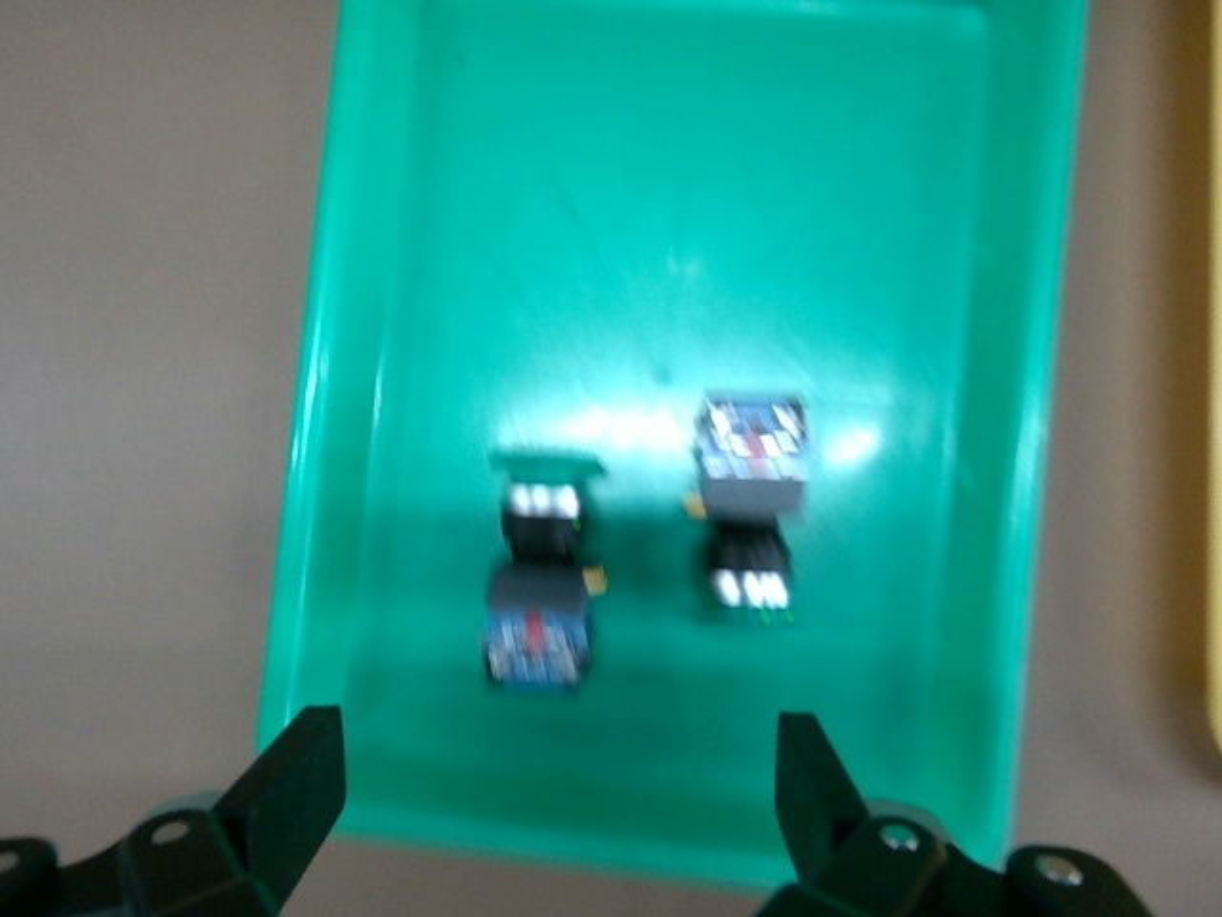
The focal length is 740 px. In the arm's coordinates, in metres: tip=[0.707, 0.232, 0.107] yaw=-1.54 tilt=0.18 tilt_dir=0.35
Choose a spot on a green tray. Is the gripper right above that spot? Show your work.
Green tray: pixel (600, 211)
Where the gripper would land: (601, 641)
Gap right in the picture ~ 0.003 m
Gap up in the picture ~ 0.158 m
Picture right, in the arm's axes = (cos(yaw), sin(yaw)) = (cos(-1.54), sin(-1.54)) = (0.031, -1.000)
Picture up, in the arm's axes = (-sin(yaw), cos(yaw)) = (1.000, 0.031)
Move = gap right * picture right + gap up * picture up = 0.003 * (0.031, -1.000) + 0.158 * (1.000, 0.031) = (0.158, 0.002) m
New position = tip + move = (0.707, 0.232) + (0.158, 0.002) = (0.865, 0.234) m
Distance to move = sqrt(0.158**2 + 0.002**2) = 0.158 m
Lined up (within 0.02 m)? 0.158 >= 0.02, so no
